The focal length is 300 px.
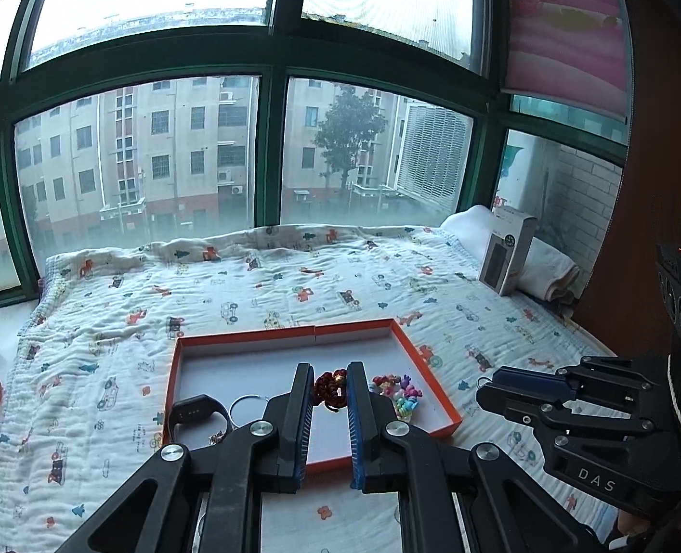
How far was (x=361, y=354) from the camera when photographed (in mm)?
395

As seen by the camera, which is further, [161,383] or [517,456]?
[161,383]

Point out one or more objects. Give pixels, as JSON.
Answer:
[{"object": "dark red bead bracelet", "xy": [329, 387]}]

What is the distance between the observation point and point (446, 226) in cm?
80.8

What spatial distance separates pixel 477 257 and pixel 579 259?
2.551ft

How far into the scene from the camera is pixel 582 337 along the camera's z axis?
0.462 metres

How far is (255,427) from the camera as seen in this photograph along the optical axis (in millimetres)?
70

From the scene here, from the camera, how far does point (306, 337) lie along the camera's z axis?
1.301 ft

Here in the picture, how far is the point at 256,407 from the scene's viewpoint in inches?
11.77

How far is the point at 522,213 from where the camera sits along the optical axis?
52.4 cm

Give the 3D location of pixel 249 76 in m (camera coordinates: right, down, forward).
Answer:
(-0.179, -0.407, 0.478)

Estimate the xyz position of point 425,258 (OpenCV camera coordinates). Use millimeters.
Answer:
(202, -44, 689)

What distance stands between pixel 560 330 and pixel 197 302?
2.283 feet

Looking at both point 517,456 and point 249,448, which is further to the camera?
point 517,456

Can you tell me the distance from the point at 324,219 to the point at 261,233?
0.585 ft

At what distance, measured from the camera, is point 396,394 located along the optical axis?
1.075ft

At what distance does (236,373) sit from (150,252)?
37.2 centimetres
